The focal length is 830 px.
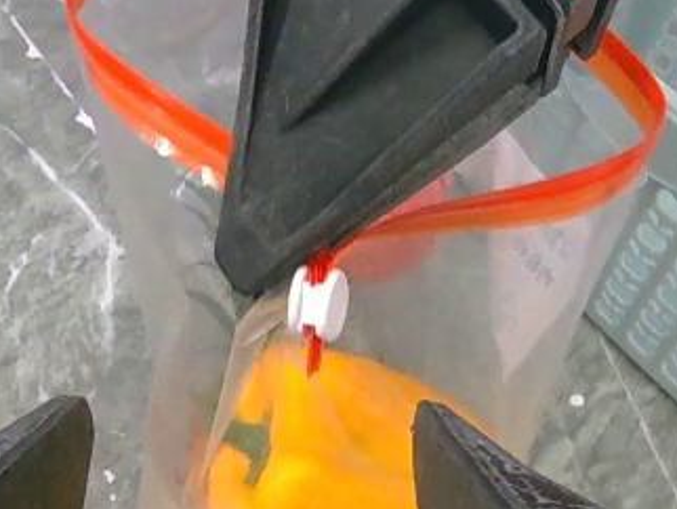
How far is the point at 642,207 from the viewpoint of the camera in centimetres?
35.9

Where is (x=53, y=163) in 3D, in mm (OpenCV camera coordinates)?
(-173, -55, 494)

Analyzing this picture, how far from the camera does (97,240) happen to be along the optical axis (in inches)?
18.26

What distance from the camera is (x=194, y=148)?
194 mm

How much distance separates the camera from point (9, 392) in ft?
1.338

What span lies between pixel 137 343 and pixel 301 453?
25.0 cm

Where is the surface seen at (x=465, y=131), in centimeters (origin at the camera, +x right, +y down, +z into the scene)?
(2.6, -2.6, 17.8)

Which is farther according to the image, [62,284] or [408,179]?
[62,284]

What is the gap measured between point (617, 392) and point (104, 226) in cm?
29.5

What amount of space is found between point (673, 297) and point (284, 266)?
254 mm

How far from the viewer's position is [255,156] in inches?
7.04

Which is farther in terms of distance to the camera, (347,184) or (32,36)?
(32,36)

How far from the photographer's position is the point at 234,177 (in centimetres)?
17.9

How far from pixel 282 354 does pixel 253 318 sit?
11mm

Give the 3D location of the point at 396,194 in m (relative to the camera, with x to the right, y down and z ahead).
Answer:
(0.012, -0.013, 0.184)

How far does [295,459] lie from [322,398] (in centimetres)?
1.7

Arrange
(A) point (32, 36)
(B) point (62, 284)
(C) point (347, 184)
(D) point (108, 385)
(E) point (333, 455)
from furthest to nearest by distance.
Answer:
1. (A) point (32, 36)
2. (B) point (62, 284)
3. (D) point (108, 385)
4. (E) point (333, 455)
5. (C) point (347, 184)

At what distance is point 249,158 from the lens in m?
0.179

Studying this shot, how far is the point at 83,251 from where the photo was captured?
0.459 metres

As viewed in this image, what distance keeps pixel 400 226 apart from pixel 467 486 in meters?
0.088

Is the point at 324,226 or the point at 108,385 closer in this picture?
the point at 324,226

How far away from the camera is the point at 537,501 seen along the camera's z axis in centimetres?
9.9

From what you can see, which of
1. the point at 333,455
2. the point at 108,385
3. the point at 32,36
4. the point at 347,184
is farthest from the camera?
the point at 32,36
